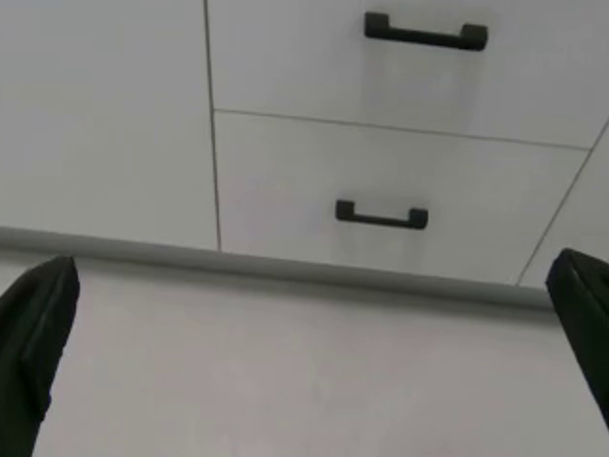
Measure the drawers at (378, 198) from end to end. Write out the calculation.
True size: about 34.7 cm
Edges: (220, 182), (548, 217)
Size in the image = sqrt((548 - 220)^2 + (217 - 182)^2) = 330 px
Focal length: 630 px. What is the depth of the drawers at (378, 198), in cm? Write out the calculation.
Depth = focal length * true size / size in the image = 630 * 34.7 / 330 = 66.2 cm
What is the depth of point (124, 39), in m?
0.553
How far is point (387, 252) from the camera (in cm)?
71.7
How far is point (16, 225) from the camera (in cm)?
76.1
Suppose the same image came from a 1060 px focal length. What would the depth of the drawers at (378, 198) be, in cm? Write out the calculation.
Depth = focal length * true size / size in the image = 1060 * 34.7 / 330 = 111.5 cm
